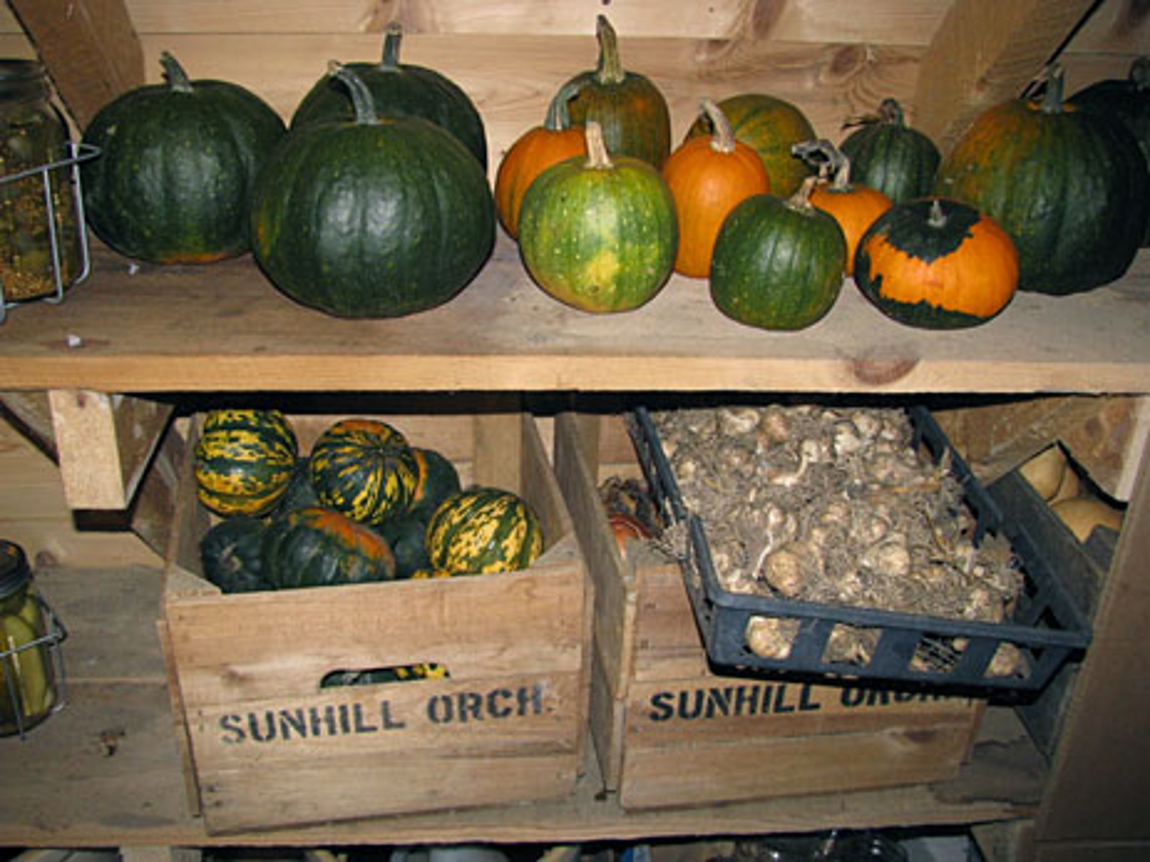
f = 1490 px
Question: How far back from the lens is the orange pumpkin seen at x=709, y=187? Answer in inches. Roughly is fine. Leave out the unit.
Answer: 60

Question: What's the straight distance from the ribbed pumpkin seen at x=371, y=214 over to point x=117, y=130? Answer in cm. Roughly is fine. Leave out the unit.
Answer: 29

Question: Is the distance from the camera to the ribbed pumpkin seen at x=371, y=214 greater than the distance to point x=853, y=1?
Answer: No.

